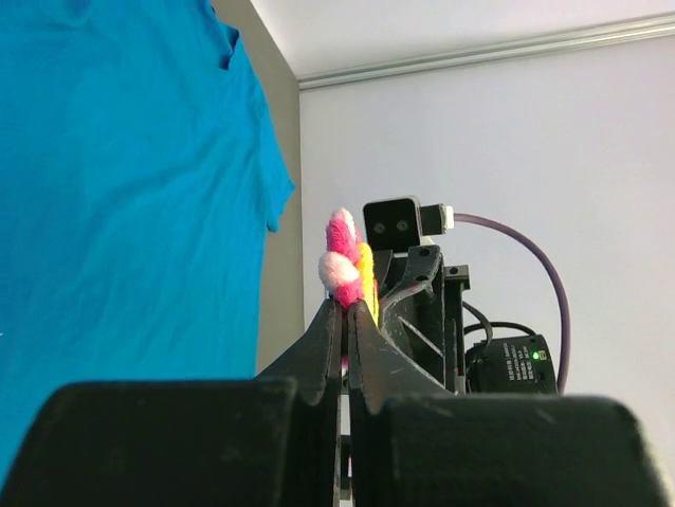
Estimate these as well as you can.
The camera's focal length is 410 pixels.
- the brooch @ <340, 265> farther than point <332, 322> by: 2.1 cm
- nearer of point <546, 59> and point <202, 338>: Point <202, 338>
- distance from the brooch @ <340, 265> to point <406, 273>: 12.6 cm
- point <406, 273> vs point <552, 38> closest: Point <406, 273>
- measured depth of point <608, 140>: 82.1 cm
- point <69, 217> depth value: 31.6 cm
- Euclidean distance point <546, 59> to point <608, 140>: 22.1 cm
